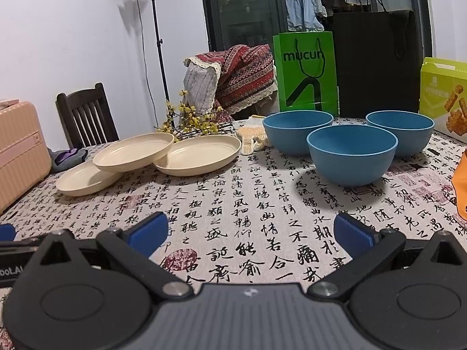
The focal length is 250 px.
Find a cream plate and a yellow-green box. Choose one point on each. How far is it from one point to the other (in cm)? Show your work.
Cream plate: pixel (193, 156), depth: about 58.7 cm
Yellow-green box: pixel (451, 85), depth: about 48.3 cm
Offset in the image plane: about 67.3 cm
Depth offset = 58.7 - 48.3 = 10.4 cm
Distance = sqrt(offset in the image plane^2 + depth offset^2) = sqrt(67.3^2 + 10.4^2) = 68.1 cm
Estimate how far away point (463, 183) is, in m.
0.32
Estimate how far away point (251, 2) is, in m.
2.01
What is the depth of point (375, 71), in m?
0.67
